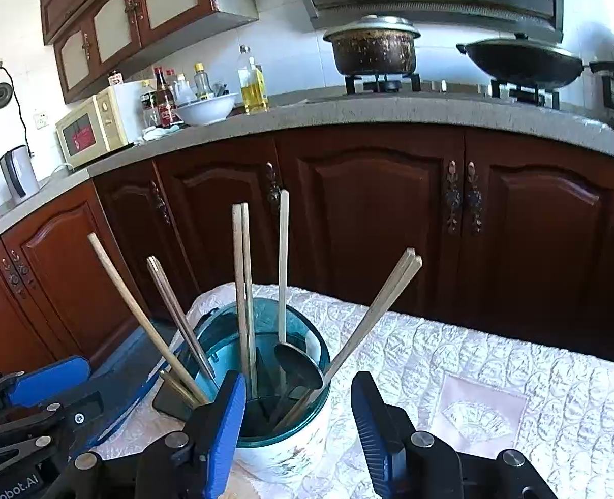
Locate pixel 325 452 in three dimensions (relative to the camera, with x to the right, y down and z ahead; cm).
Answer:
(2.0, 19.6, 25.9)

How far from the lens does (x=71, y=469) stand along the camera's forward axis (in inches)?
1.95

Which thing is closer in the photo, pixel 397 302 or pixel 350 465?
pixel 350 465

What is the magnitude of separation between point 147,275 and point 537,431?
4.129 feet

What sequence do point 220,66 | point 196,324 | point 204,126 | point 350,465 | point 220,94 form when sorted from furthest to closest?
point 220,66, point 220,94, point 204,126, point 196,324, point 350,465

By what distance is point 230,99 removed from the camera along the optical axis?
771 mm

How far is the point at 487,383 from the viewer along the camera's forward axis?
0.26 m

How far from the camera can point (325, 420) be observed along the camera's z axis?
0.21 m

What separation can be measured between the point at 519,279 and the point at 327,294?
49.4 cm

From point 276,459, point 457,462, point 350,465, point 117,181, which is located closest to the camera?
point 457,462

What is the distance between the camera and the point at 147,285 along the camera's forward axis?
1.16 m

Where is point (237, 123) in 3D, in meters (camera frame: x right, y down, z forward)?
(-0.149, -0.286, 0.651)

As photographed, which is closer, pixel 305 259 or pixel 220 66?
pixel 305 259

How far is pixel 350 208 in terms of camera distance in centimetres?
68.4

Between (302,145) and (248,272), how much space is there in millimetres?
461

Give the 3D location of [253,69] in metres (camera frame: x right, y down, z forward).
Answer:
(-0.169, -0.622, 0.936)

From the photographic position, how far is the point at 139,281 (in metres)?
1.16

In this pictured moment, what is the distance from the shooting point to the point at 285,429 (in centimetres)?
18.1

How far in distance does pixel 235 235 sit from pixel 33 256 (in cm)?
97.8

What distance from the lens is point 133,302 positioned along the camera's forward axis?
6.92 inches

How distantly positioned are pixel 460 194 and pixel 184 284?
904 mm

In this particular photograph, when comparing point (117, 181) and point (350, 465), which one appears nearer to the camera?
point (350, 465)

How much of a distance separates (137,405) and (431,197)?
62.6cm
